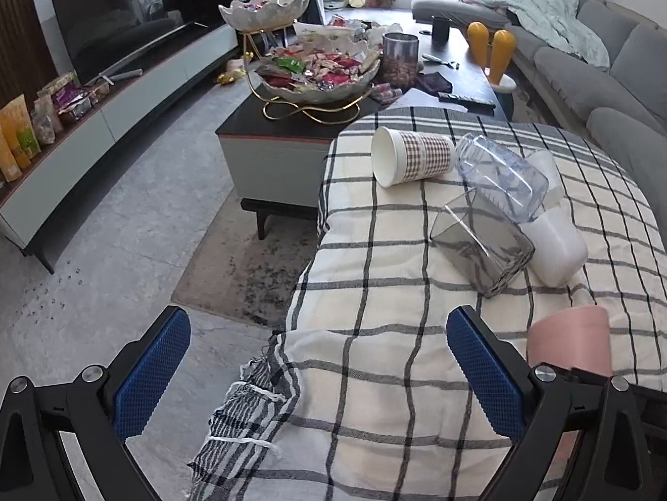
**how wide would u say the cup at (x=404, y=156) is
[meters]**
Approx. 0.059m

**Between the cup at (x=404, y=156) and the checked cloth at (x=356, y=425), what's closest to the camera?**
The checked cloth

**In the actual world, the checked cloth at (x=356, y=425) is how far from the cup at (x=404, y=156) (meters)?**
Approx. 0.280m

